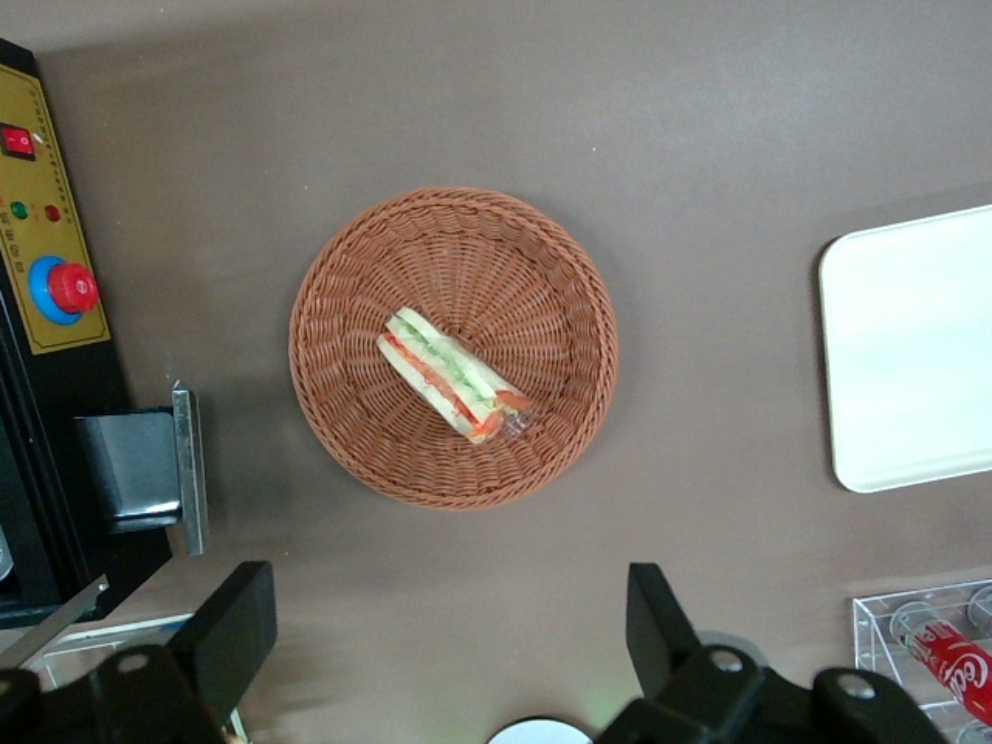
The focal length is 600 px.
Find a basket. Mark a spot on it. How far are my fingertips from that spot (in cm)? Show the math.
Where the fingertips would meet: pixel (455, 572), depth ≈ 16.3 cm
Basket: pixel (334, 388), depth ≈ 57.0 cm
Forward = object depth - fingertip depth = 57.0 - 16.3 = 40.7 cm
Right of the fingertips ≈ -14.5 cm
Down from the fingertips ≈ -4.5 cm
Total distance = √(forward² + right² + down²) = √(40.7² + (-14.5)² + (-4.5)²) = 43.4 cm
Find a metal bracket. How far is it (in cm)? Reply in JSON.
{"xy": [148, 471], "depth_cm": 55.3}
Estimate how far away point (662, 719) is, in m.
0.084
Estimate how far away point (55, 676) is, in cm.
66.7
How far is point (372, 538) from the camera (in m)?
0.638
